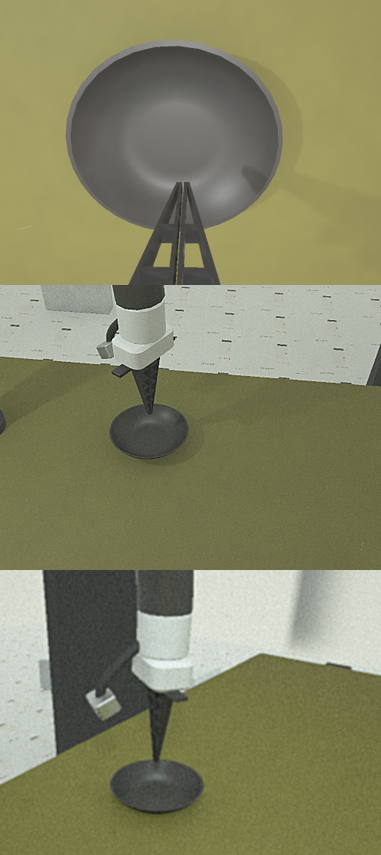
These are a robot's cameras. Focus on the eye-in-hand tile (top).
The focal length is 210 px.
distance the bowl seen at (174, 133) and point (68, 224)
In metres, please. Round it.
about 0.15 m
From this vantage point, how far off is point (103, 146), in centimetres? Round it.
about 16 cm
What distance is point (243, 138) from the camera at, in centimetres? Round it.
about 16 cm
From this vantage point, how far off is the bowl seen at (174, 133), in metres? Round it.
about 0.16 m
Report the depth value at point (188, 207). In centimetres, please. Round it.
about 18 cm
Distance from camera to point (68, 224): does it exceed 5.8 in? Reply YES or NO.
YES
